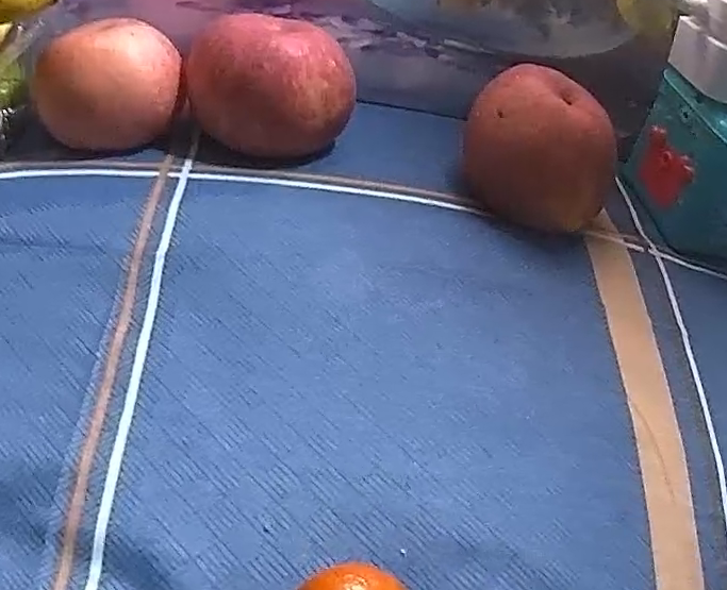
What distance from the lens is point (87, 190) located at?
0.919 feet

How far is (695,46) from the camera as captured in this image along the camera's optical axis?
0.965 ft

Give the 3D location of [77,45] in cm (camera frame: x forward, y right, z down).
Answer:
(27.2, -12.4, -12.6)

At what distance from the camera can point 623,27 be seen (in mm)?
341

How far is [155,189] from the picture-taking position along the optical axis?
0.286 m

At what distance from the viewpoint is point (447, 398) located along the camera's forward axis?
0.782ft

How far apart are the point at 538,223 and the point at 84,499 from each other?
0.233 meters

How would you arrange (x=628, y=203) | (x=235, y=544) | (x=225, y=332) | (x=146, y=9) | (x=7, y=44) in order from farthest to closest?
(x=628, y=203), (x=146, y=9), (x=7, y=44), (x=225, y=332), (x=235, y=544)

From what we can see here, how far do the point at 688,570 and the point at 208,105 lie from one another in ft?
0.926

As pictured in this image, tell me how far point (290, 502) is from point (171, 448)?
43mm

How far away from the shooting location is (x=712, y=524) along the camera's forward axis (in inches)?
8.98

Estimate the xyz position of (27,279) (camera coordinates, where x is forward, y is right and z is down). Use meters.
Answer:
(0.241, -0.134, -0.012)

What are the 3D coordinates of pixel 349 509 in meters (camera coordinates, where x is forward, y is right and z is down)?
(0.201, -0.004, 0.069)

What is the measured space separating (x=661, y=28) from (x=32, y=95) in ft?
1.119

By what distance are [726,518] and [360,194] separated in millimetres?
215

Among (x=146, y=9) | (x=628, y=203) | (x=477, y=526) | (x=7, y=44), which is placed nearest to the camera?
(x=477, y=526)

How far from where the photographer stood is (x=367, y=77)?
361 millimetres

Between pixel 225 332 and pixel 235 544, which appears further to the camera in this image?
pixel 225 332

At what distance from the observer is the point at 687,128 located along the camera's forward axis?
317mm

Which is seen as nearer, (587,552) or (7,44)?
(587,552)

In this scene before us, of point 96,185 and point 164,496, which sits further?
point 96,185

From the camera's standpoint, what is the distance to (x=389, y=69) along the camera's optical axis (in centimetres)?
35.9

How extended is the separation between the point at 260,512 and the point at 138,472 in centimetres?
4.2
